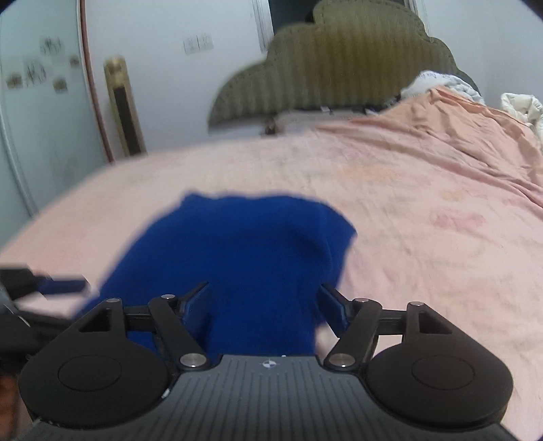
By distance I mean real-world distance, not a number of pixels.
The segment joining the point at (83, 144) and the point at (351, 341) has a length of 66.0 inches.
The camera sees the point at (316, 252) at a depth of 7.9 inches.
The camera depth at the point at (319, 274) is 7.3 inches.
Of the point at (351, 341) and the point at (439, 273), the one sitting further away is the point at (439, 273).
